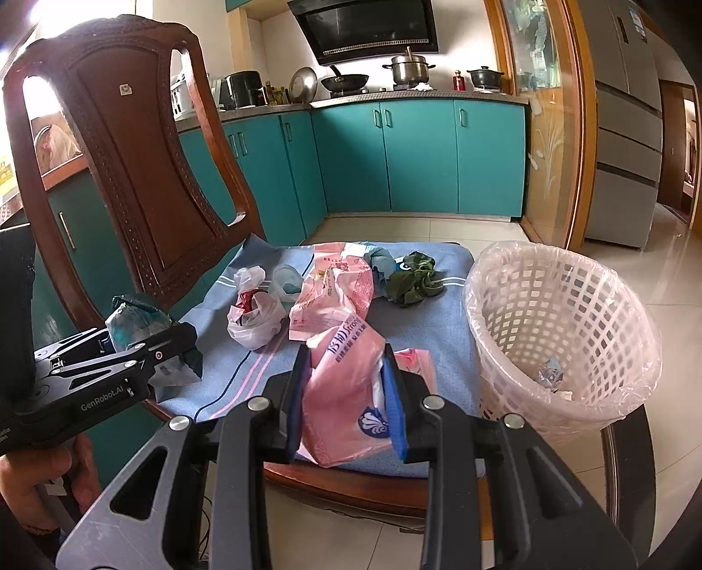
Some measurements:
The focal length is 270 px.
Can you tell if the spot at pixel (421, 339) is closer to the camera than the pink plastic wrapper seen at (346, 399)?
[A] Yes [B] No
[B] No
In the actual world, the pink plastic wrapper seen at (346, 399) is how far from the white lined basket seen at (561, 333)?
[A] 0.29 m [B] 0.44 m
[B] 0.44 m
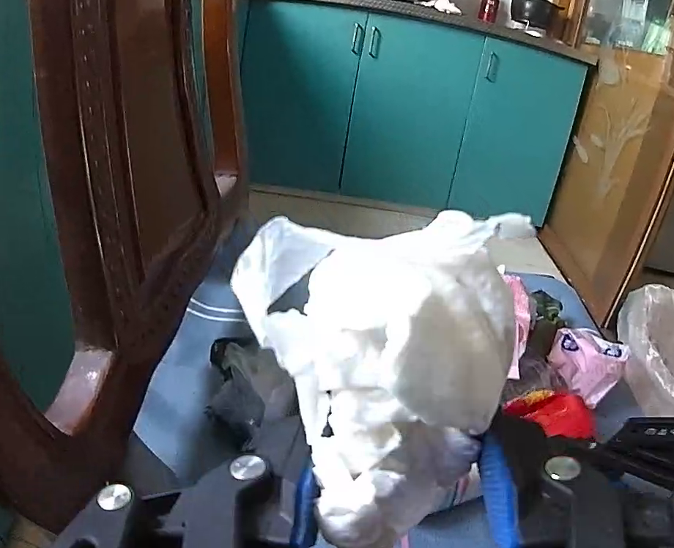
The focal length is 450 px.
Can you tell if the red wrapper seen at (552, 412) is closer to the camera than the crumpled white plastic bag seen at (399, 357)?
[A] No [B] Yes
[A] No
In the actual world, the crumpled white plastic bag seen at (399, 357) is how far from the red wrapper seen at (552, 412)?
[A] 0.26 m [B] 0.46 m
[A] 0.26 m
